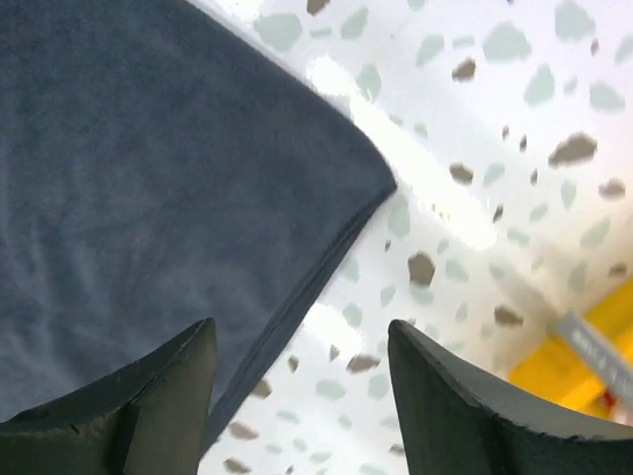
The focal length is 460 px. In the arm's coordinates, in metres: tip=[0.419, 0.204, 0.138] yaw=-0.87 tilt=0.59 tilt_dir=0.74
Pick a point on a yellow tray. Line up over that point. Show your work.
Yellow tray: at (632, 316)
Where the gripper would land: (308, 246)
Error right in the picture ≈ 0.169 m
Error up in the picture ≈ -0.028 m
Picture right, in the arm's axes = (cos(yaw), sin(yaw)) = (cos(-0.87), sin(-0.87)) = (0.645, -0.764)
Picture up, in the arm's axes = (-sin(yaw), cos(yaw)) = (0.764, 0.645)
Move = error right * picture right + error up * picture up = 0.169 * (0.645, -0.764) + (-0.028) * (0.764, 0.645) = (0.088, -0.147) m
Target = tip + move = (0.419, 0.204) + (0.088, -0.147) = (0.507, 0.057) m
Distance to move = sqrt(0.088^2 + (-0.147)^2) = 0.171 m
Already lined up (within 0.02 m)? 0.171 >= 0.02, so no
